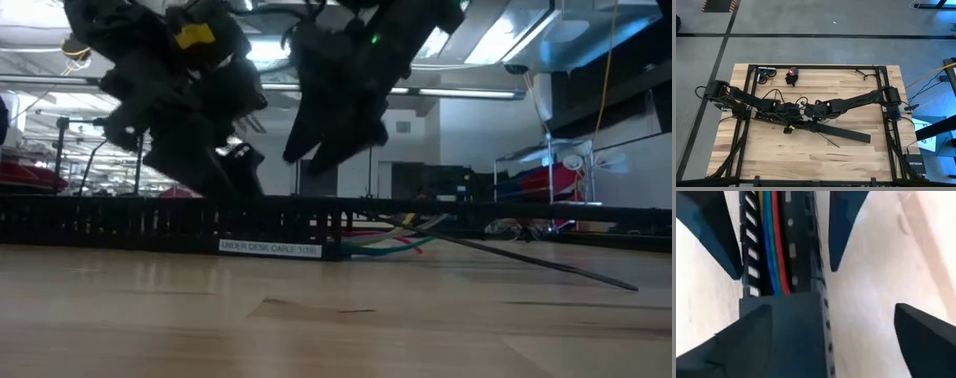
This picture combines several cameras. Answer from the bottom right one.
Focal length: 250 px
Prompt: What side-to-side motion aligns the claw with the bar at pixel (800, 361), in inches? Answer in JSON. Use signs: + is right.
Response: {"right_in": -0.7}

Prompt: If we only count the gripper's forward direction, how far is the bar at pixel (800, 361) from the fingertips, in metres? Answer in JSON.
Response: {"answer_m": 0.016}

